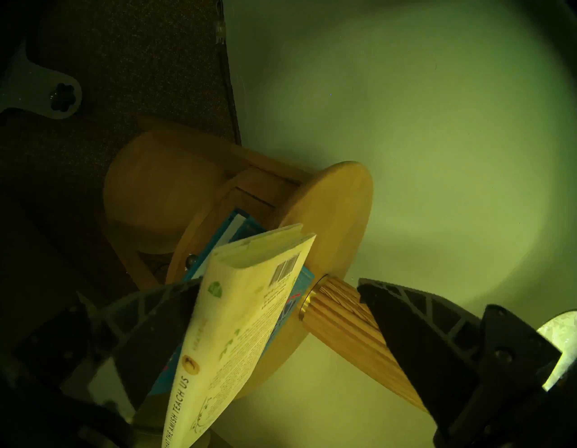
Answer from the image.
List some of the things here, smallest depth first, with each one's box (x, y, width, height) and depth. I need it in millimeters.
- blue book: [148, 208, 166, 187], 150 mm
- ribbed wooden lamp base: [300, 275, 126, 136], 367 mm

